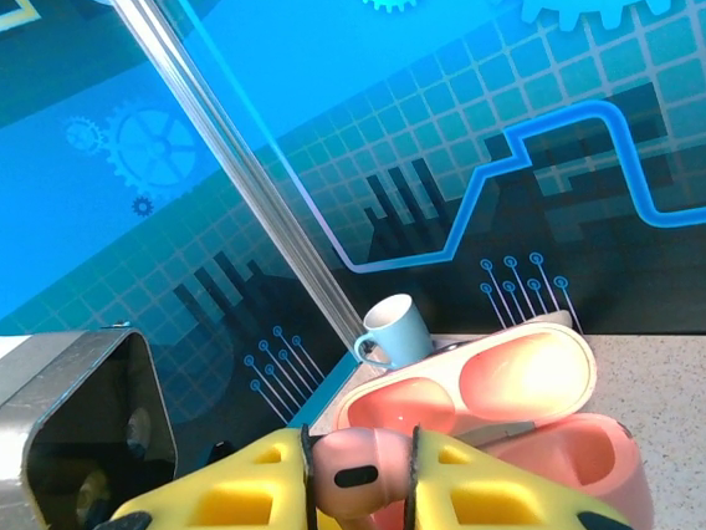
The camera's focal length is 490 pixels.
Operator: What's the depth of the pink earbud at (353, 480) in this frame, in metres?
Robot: Approximately 0.078 m.
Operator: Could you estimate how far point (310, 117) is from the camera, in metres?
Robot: Approximately 0.708 m.
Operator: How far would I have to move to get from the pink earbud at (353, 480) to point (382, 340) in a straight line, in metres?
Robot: Approximately 0.657 m.
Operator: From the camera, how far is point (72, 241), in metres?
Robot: Approximately 0.664 m.
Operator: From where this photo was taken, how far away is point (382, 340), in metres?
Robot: Approximately 0.729 m.
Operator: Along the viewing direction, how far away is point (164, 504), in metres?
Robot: Approximately 0.064 m.
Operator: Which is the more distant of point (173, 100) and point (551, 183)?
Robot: Point (173, 100).
